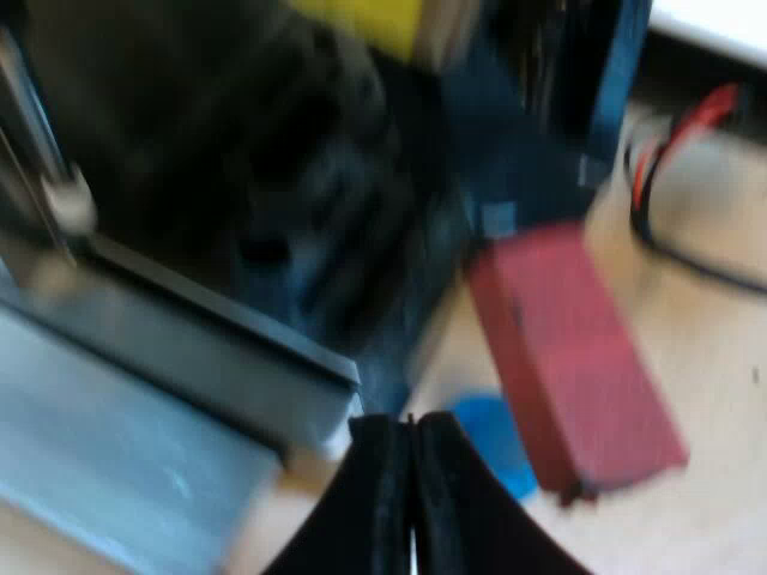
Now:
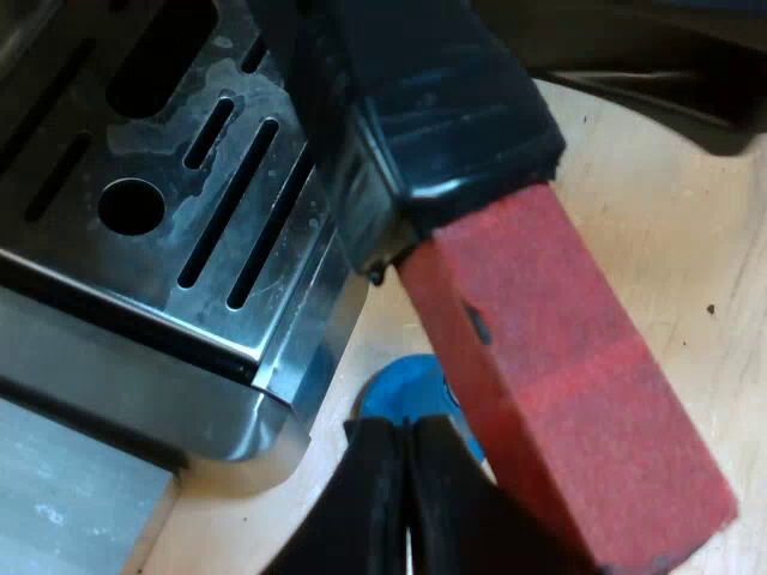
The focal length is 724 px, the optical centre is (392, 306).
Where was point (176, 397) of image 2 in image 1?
[289, 393]
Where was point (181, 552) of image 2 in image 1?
[271, 543]
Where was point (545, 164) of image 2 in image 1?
moved
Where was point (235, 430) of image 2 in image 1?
[336, 425]
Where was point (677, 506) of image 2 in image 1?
moved
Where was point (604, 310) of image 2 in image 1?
moved
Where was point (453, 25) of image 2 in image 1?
moved
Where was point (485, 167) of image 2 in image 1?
moved
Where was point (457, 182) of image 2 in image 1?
moved
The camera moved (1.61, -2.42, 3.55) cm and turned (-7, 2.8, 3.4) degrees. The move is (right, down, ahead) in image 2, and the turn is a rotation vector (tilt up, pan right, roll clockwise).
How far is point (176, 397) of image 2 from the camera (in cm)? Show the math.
In image 1: (289, 393)
Lens distortion: small
With the camera's turn undone = (289, 393) rotated by (7, -2.8, -3.4) degrees = (256, 311)
Parallax in y = 311 - 397 = -86 px
Pixels from centre = 311 - 306 = 5 px
Depth = (focal length * move down - pixels from centre * move ahead) / parallax = (724 * (-2.42) - 5 * 3.55) / (-86) = (-1752.08 - 17.75) / (-86) = -1769.83 / (-86) = 20.6 cm
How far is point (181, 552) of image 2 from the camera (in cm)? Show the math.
In image 1: (271, 543)
Lens distortion: small
With the camera's turn undone = (271, 543) rotated by (7, -2.8, -3.4) degrees = (250, 458)
Parallax in y = 458 - 552 = -94 px
Pixels from centre = 458 - 306 = 152 px
Depth = (focal length * move down - pixels from centre * move ahead) / parallax = (724 * (-2.42) - 152 * 3.55) / (-94) = (-1752.08 - 539.6) / (-94) = -2291.68 / (-94) = 24.4 cm
